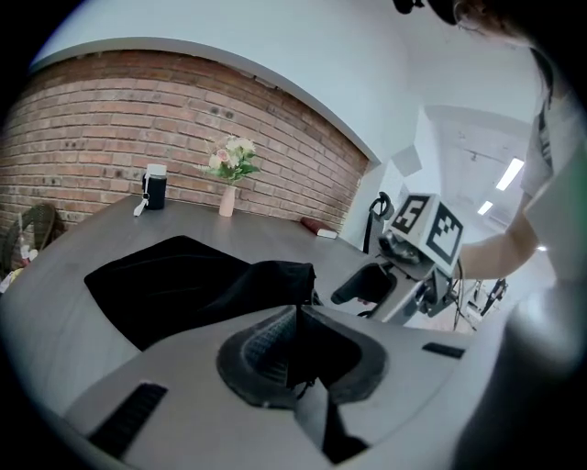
Please report how much more distance separates the camera from pixel column 401, row 173 than from pixel column 282, row 151. Give it in inches. No need to be exact.
Answer:
14 inches
At what distance from the camera does pixel column 196, row 212 appear in inches? No need to be exact.
Answer:
19 inches
Need the farther of pixel column 309, row 162 and pixel column 196, row 208 from the camera.
Answer:
pixel column 309, row 162
I want to know how far pixel column 282, row 151 is from pixel column 309, row 162. Give it in inches. No need to be exact.
Answer:
8 inches
Find the distance between pixel column 196, row 208 and pixel column 197, row 149. Give it in inches. No need to be exact.
Answer:
11 inches
